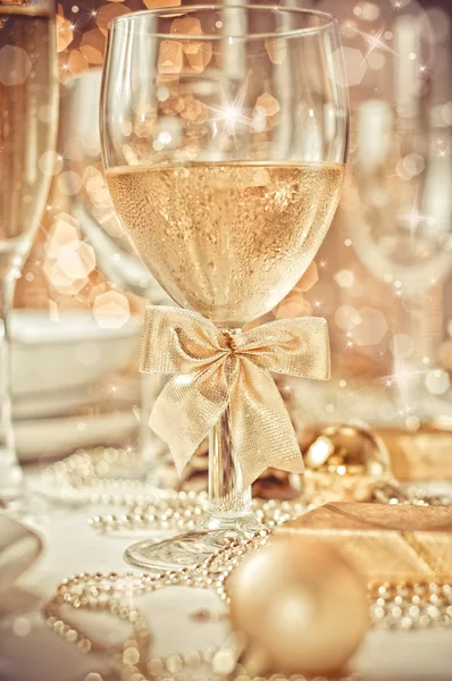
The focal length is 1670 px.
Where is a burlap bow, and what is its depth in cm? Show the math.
Location: (231, 383)
Edges: (140, 362), (326, 378)
Apparent span = sqrt((326 - 140)**2 + (378 - 362)**2) = 187 px
True span ~ 6.4 cm
Depth = focal length * true span / apparent span = 1670 * 6.4 / 187 = 57.2 cm
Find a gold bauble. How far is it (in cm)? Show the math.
Location: (298, 608)
Edges: (265, 547), (332, 672)
Apparent span = sqrt((332 - 265)**2 + (672 - 547)**2) = 142 px
True span ~ 3.9 cm
Depth = focal length * true span / apparent span = 1670 * 3.9 / 142 = 45.9 cm
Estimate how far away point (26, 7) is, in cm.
64.0
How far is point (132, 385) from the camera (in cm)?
83.9
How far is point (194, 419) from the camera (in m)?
0.572
